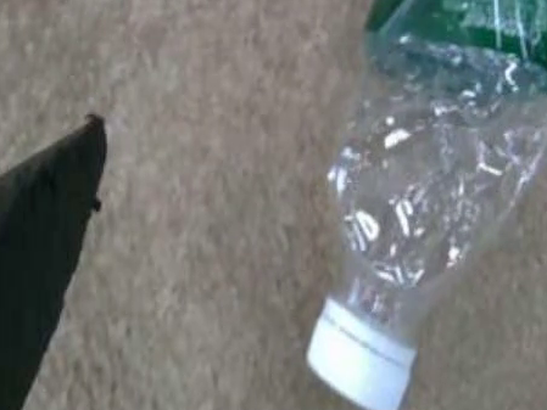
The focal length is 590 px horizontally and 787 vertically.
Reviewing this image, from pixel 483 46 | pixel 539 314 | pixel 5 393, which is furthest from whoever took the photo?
pixel 539 314

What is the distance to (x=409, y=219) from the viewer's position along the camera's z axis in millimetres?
188

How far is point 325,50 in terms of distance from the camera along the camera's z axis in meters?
0.244

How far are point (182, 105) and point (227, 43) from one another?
0.027m

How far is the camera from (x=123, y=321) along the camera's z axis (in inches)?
8.96

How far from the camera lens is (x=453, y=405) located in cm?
21.3

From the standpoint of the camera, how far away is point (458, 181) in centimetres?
18.7

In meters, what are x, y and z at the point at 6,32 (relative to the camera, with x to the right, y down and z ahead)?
(-0.114, -0.056, 0.254)

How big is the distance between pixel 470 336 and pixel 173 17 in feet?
0.506

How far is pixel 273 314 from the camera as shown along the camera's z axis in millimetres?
225

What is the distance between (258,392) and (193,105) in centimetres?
9.0

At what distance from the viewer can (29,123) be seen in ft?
0.805

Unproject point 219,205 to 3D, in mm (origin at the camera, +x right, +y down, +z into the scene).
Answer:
(-21, 0, 234)

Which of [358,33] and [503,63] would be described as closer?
[503,63]

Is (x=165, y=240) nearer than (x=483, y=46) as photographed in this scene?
No

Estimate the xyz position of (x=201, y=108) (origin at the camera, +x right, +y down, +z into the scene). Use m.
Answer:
(-0.029, -0.030, 0.243)

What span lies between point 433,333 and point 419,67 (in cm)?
7.5

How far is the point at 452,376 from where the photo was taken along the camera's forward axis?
0.215 meters

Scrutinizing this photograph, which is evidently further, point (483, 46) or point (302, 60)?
point (302, 60)

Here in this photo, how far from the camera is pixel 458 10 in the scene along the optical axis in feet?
0.607

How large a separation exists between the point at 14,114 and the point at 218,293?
0.103m

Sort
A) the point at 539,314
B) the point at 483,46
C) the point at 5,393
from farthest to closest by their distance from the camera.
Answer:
the point at 539,314 > the point at 483,46 > the point at 5,393

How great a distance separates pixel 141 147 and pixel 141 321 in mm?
52
